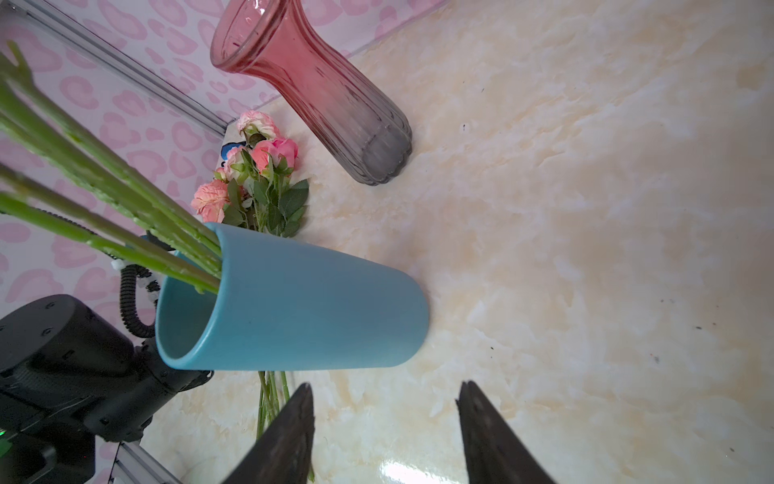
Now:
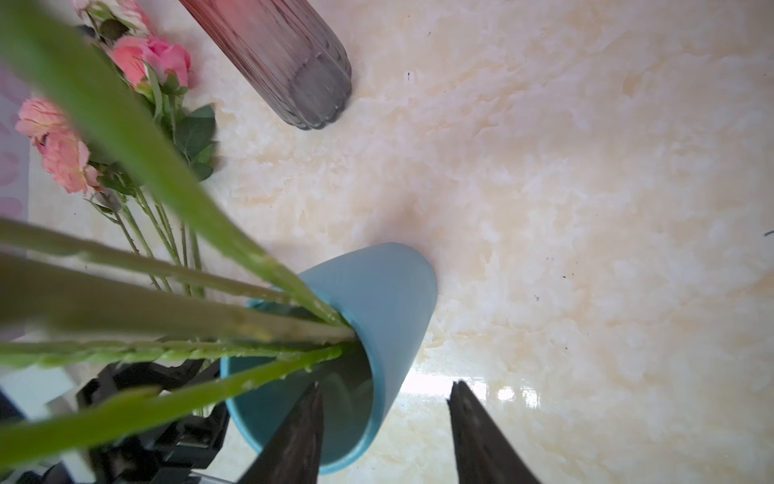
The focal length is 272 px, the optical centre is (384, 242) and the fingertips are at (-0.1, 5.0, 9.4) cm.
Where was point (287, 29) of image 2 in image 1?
[362, 111]
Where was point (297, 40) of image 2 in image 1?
[370, 117]
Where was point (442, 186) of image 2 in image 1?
[501, 220]
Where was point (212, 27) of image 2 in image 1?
[308, 118]
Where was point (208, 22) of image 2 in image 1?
[306, 114]
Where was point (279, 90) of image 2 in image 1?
[354, 158]
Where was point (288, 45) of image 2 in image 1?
[363, 122]
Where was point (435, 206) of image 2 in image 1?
[494, 243]
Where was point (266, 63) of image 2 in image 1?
[346, 139]
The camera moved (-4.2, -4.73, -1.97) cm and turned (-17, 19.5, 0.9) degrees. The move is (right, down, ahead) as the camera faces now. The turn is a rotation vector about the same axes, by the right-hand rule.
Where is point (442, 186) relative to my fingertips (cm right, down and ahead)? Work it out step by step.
Match in image 1: (501, 220)
Lens distortion: small
With the camera's turn undone = (501, 220) rotated by (17, -19.5, -0.9) degrees = (405, 138)
Parallax in y = 138 - 186 = -48 px
Pixels from centre = 138 - 242 = -104 px
Depth = (focal length * move down - pixels from centre * move ahead) / parallax = (272 * (-4.73) - (-104) * (-1.97)) / (-48) = (-1286.56 - 204.88) / (-48) = -1491.44 / (-48) = 31.1 cm
Right of the camera ~ 6.6 cm
Down from the camera ~ -6.1 cm
Offset = (right, down, depth) - fingertips = (6.6, -6.1, 31.1) - (-0.1, 5.0, 9.4) = (6.7, -11.1, 21.7) cm
Is that point where the fingertips would close? no
